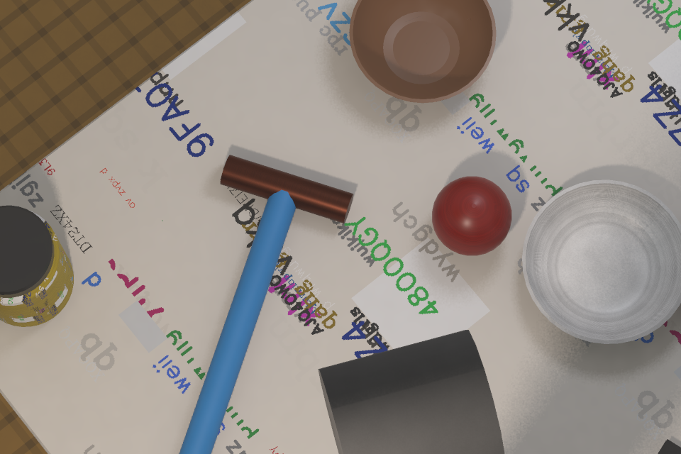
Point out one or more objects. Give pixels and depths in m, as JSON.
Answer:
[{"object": "hammer", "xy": [255, 281], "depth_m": 1.808}, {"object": "ball", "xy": [472, 216], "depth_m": 1.778}]

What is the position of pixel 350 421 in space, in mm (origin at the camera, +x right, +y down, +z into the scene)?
(6, 104, 1164)

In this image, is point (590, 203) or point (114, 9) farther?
point (114, 9)

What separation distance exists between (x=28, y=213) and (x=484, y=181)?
37.4cm

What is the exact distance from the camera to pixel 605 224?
183.9cm

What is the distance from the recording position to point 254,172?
183.0 cm

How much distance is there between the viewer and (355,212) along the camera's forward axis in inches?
72.75

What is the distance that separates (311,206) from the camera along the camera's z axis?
182.7 centimetres

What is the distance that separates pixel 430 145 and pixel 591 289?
0.18m

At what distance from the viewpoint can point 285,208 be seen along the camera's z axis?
71.81 inches

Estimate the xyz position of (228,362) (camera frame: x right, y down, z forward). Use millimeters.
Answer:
(-92, 112, 1791)

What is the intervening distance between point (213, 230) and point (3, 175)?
813 mm

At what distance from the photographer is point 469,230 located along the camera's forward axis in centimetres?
178.1

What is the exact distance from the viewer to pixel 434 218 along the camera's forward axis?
1.80 metres

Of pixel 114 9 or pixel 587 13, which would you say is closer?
pixel 587 13

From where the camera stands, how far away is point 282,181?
1.83 m

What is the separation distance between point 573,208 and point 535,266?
0.199 feet
